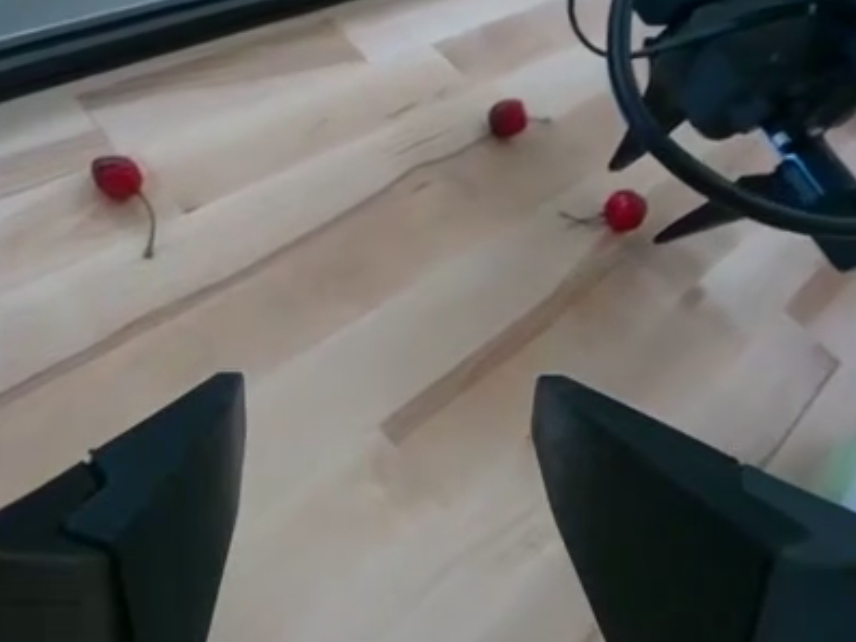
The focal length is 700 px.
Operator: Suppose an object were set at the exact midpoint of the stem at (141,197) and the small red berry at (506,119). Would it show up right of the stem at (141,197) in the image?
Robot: yes
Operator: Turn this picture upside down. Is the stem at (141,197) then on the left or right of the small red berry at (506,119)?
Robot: right
